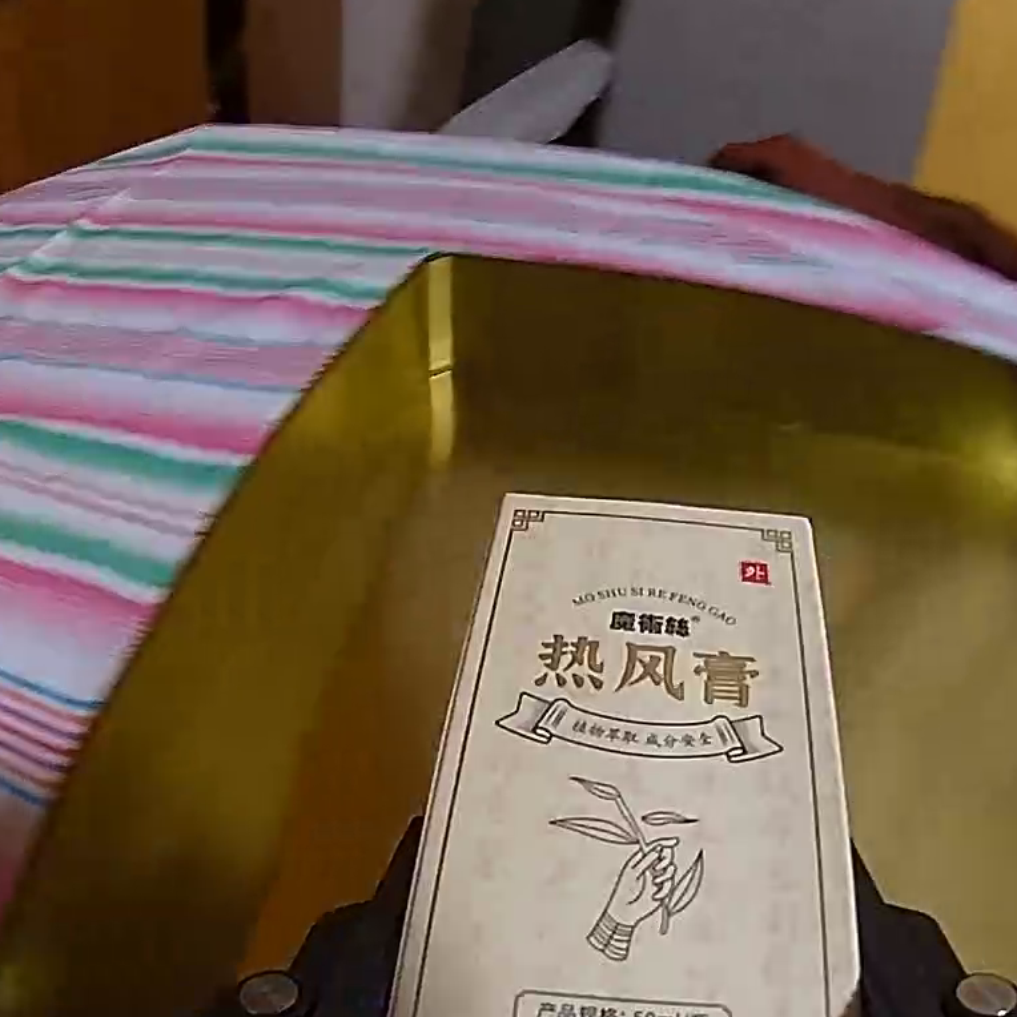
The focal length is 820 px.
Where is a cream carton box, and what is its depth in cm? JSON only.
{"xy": [630, 928], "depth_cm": 8.5}
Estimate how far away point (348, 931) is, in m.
0.09
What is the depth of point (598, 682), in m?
0.11
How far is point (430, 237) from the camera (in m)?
0.36
